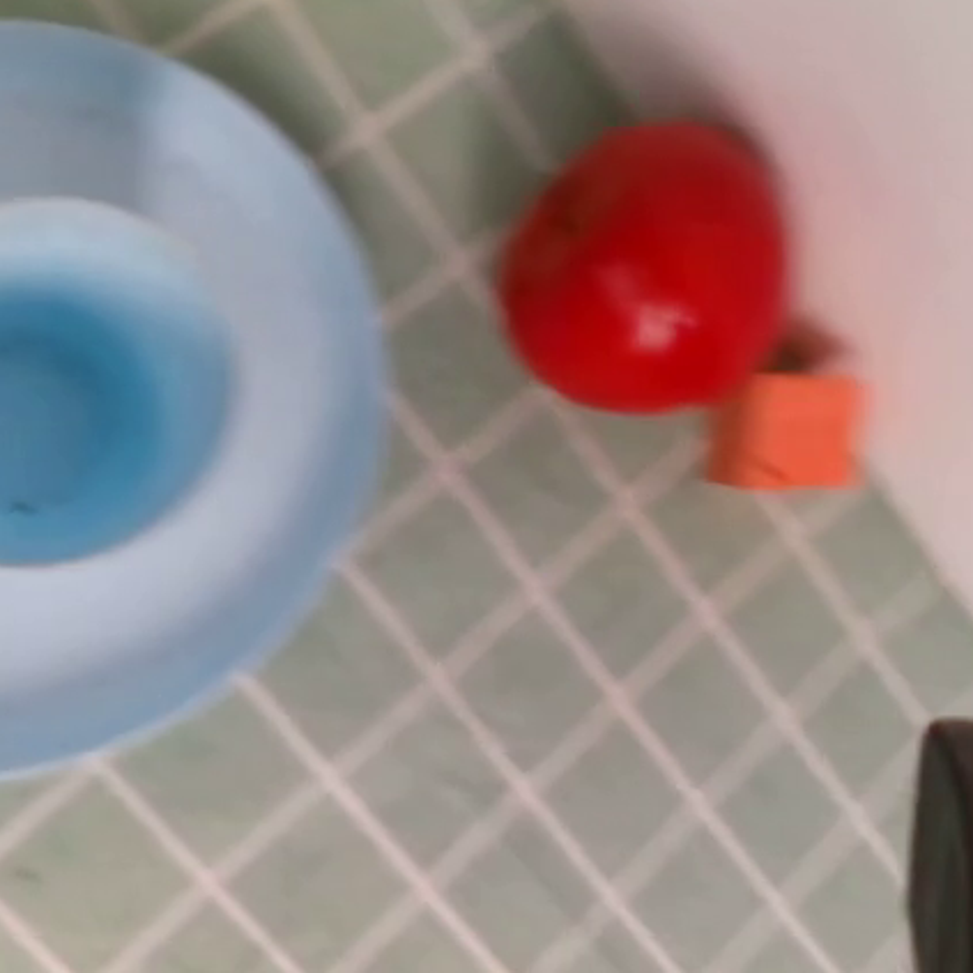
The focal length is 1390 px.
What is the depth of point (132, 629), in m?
0.385
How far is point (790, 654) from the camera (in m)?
0.489
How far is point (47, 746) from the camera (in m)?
0.375
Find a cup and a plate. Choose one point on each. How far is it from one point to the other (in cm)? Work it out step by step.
Cup: at (33, 380), depth ≈ 37.4 cm
Plate: at (302, 327), depth ≈ 40.4 cm
Offset across the image ≈ 6.9 cm
Depth offset = 40.4 - 37.4 = 3.0 cm
Distance = sqrt(offset across the image^2 + depth offset^2) = sqrt(6.9^2 + 3.0^2) = 7.5 cm
